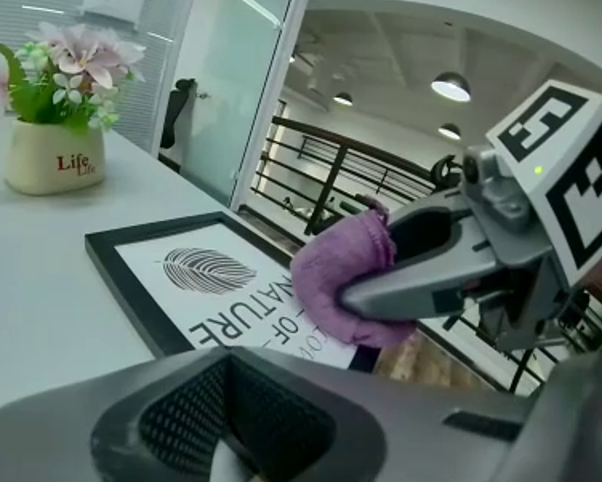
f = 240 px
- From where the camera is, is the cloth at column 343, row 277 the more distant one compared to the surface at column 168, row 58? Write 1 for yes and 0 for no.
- 0
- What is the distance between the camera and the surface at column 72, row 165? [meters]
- Approx. 0.176 meters.
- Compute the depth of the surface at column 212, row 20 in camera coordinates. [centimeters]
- Approx. 187.6 centimeters.
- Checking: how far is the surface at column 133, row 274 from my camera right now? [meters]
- Approx. 0.129 meters.
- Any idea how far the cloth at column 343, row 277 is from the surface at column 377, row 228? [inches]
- Approx. 1.6 inches.
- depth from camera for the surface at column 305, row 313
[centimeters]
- Approx. 18.4 centimeters.
